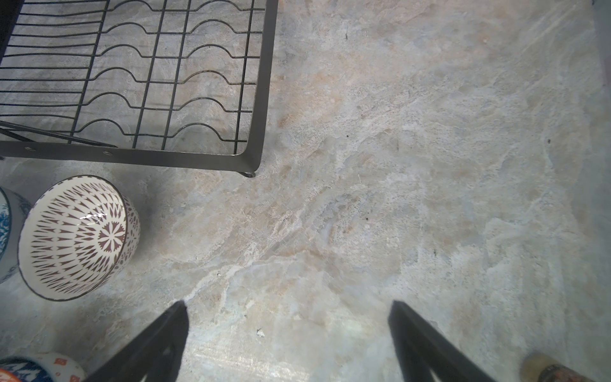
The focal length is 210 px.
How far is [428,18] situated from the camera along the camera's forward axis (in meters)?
0.289

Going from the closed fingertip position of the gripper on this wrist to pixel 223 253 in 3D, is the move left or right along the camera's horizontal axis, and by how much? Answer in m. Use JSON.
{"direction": "left", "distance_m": 0.076}

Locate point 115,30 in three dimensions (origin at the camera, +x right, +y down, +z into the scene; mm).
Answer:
(-255, -221, 313)

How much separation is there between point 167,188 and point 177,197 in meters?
0.018

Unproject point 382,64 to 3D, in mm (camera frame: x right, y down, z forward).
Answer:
(122, -157, 282)

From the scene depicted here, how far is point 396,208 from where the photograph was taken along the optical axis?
245 mm

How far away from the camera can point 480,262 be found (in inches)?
8.95

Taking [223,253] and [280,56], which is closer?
[223,253]

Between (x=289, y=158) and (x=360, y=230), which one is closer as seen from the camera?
(x=360, y=230)

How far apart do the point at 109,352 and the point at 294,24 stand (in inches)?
17.81

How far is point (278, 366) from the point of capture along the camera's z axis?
22.5 cm

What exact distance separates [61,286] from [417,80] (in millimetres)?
455

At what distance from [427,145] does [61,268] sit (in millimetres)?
431

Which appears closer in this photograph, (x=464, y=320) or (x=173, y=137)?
(x=464, y=320)

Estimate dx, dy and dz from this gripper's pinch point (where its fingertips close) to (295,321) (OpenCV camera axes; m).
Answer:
(0.007, 0.082, 0.138)

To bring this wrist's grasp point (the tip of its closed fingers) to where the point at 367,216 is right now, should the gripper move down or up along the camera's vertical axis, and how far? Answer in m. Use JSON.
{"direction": "up", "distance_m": 0.023}

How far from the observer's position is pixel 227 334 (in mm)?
235

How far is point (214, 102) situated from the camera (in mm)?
284

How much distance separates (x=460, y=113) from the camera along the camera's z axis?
260 mm

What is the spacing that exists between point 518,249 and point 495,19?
0.901 feet

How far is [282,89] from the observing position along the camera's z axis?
0.286 metres

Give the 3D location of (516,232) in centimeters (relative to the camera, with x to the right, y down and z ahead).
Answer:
(24.5, 4.2, 23.0)

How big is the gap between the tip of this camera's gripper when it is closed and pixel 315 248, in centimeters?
15.4

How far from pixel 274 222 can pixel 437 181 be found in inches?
7.70

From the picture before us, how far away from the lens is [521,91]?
10.19 inches
